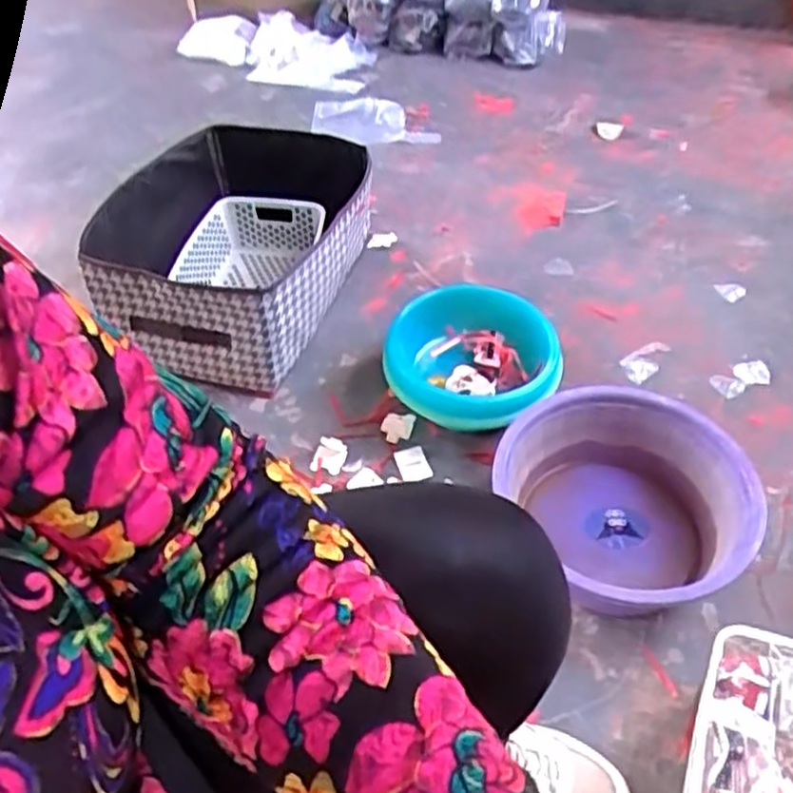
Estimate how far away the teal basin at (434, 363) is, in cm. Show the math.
Endpoints: (382, 357), (562, 357)
True size ~ 25.3 cm
Size in pixels = 562 - 382 = 180 px
Focal length ~ 740 px
Distance from the camera = focal length * true size / size in pixels = 740 * 25.3 / 180 = 104.0 cm
